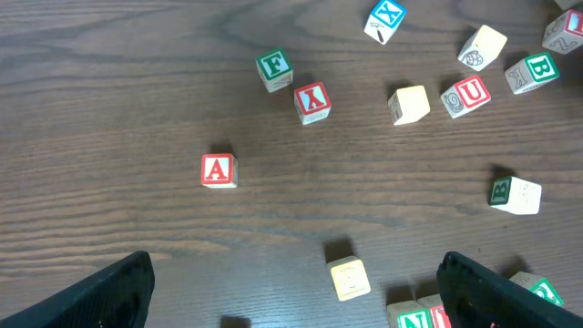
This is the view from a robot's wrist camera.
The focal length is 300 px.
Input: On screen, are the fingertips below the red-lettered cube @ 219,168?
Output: yep
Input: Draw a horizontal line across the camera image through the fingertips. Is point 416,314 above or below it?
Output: below
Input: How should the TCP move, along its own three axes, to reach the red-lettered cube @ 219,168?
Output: left 2.8 in, down 2.3 in, forward 7.3 in
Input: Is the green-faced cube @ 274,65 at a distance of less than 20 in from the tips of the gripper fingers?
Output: yep
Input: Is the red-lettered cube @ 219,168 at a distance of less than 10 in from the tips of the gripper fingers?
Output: yep
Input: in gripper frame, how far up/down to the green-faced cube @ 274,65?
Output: up 1.2 in
